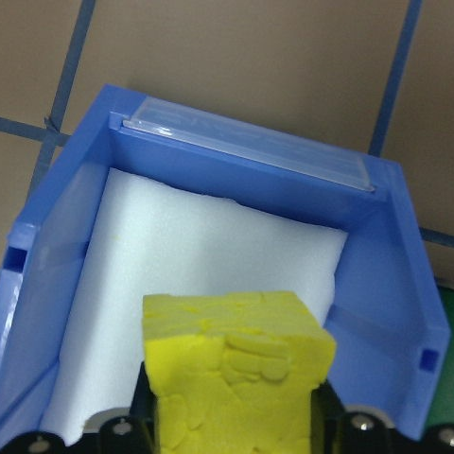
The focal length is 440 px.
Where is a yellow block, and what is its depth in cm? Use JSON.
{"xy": [233, 368], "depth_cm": 13.2}
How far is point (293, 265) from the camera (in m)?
0.298
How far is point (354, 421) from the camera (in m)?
0.111
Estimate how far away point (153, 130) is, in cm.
25.6
